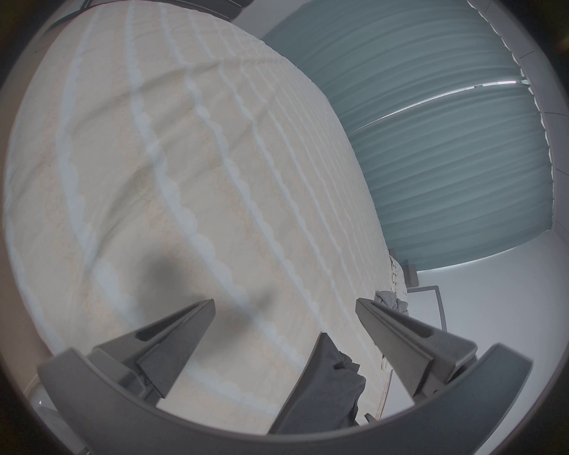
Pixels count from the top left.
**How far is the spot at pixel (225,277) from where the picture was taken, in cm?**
13.4 cm or so.

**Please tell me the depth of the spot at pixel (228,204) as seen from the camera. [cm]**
That's 15.5 cm.

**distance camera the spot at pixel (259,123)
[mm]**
It's 219 mm away.

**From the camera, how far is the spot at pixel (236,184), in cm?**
About 16.7 cm from the camera.

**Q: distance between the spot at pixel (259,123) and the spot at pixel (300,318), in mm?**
I'd say 305 mm.

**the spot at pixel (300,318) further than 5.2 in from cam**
yep

